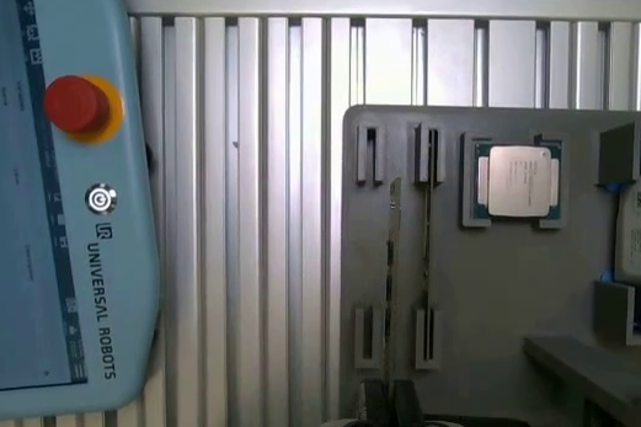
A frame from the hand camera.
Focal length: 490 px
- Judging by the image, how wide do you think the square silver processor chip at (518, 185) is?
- 43 mm
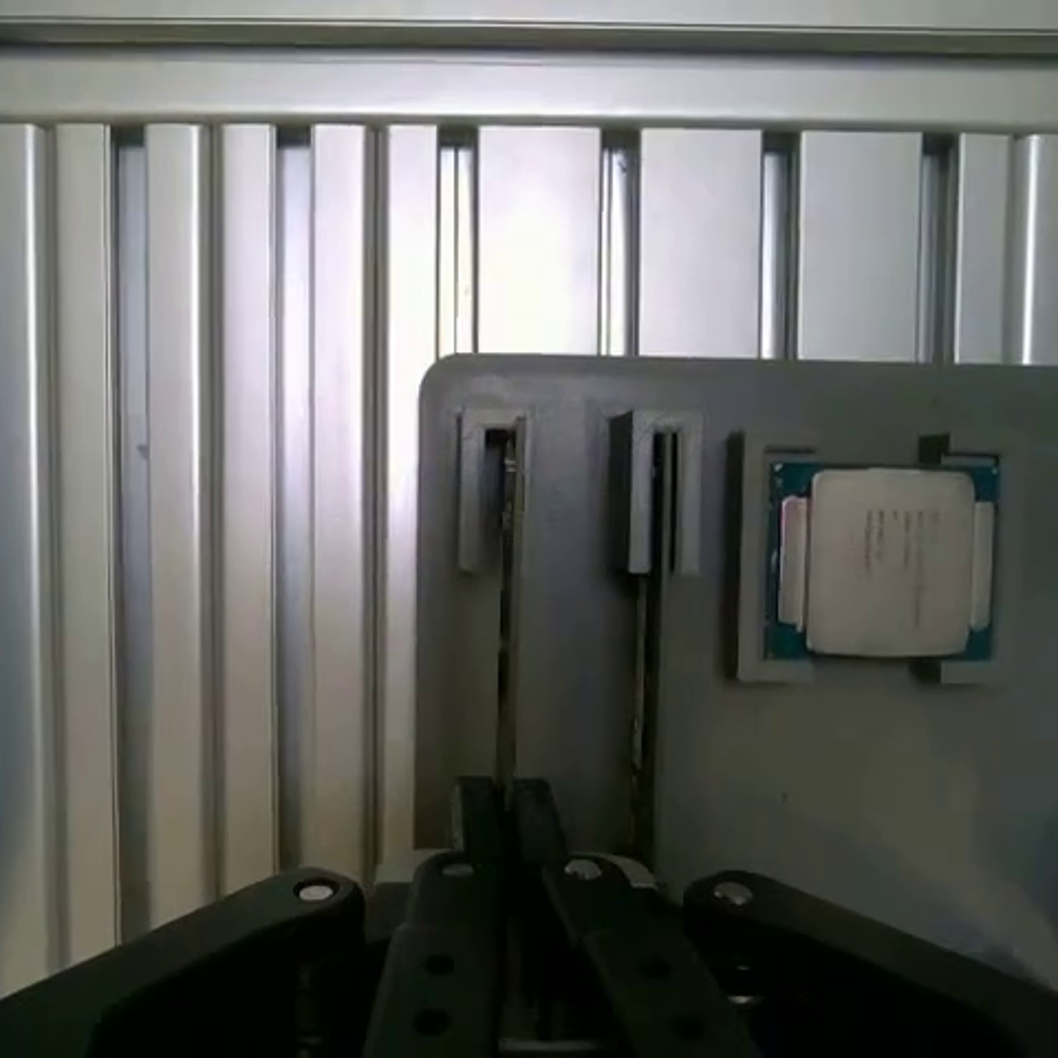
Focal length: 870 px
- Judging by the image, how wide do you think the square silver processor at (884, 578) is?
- 48 mm
